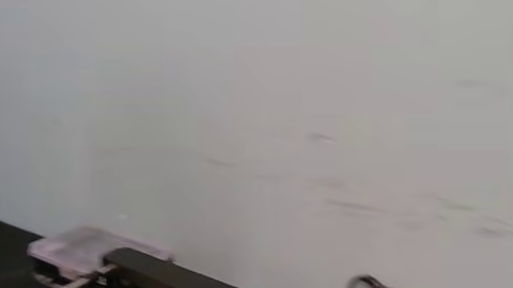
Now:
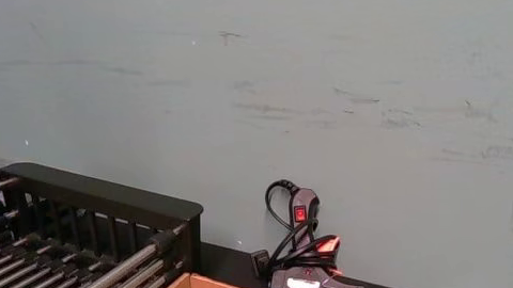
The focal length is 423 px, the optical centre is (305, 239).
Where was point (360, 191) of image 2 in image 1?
out of view
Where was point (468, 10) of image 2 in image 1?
out of view
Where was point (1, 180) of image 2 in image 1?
[103, 266]
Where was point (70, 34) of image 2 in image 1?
[169, 127]
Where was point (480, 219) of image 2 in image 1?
out of view
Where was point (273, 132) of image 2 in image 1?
[359, 230]
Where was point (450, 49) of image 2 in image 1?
out of view
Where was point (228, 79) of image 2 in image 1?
[316, 177]
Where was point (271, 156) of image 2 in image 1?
[357, 251]
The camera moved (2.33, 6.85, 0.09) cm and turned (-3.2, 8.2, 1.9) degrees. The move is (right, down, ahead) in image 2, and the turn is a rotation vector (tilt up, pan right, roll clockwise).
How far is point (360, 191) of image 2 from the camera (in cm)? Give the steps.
Match in image 1: out of view, so can't triangulate
Depth ~ 38.9 cm
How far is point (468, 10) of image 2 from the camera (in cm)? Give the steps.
Match in image 1: out of view, so can't triangulate
Depth ~ 30.0 cm
